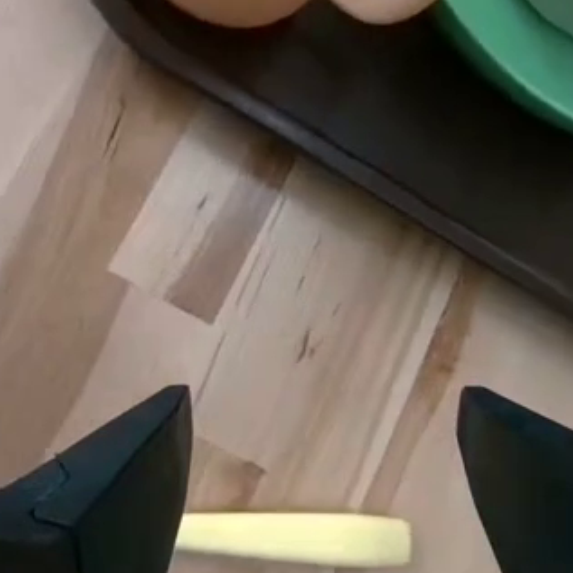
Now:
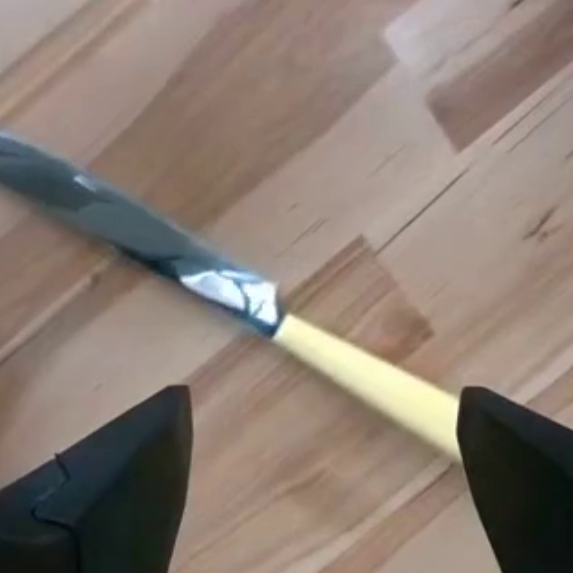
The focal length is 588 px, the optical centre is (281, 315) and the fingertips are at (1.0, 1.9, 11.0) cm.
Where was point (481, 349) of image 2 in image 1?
[310, 461]
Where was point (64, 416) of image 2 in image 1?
out of view
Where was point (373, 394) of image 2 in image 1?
[240, 543]
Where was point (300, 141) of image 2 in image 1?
[82, 375]
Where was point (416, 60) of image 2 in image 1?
[145, 275]
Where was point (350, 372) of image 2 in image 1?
[211, 534]
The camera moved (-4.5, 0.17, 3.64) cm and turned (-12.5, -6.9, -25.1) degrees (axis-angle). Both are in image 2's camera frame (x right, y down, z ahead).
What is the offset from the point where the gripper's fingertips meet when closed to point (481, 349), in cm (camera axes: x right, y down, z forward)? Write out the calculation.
Match in image 1: (310, 461)
Lens distortion: small
Corrected for the turn = (310, 461) rotated by (12.5, 6.9, 25.1) degrees = (342, 348)
Parallax in x = 342 - 481 = -139 px
Pixels from centre = 342 - 281 = 61 px
Depth = (focal length * move right - pixels from centre * move ahead) / parallax = (588 * (-4.5) - 61 * 3.64) / (-139) = (-2646 - 222.04) / (-139) = -2868.04 / (-139) = 20.6 cm
Right of the camera = (x - centre x) * depth / focal length = (481 - 281) * 20.6 / 588 = 7.0 cm
Down from the camera = (y - centre y) * depth / focal length = (349 - 315) * 20.6 / 588 = 1.2 cm
From the fingertips = (right, down, depth) - fingertips = (7.0, 1.2, 20.6) - (1.0, 1.9, 11.0) = (6.0, -0.7, 9.6) cm
If I closed now, would that point be between the fingertips? no
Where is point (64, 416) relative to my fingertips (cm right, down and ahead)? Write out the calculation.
Match in image 1: out of view, so can't triangulate
Depth by eye ~ 18.5 cm
Right of the camera = (x - centre x) * depth / focal length = (64 - 281) * 18.5 / 588 = -6.8 cm
Down from the camera = (y - centre y) * depth / focal length = (416 - 315) * 18.5 / 588 = 3.2 cm
From the fingertips = (right, down, depth) - fingertips = (-6.8, 3.2, 18.5) - (1.0, 1.9, 11.0) = (-7.8, 1.3, 7.5) cm
If I closed now, would that point be between the fingertips? no
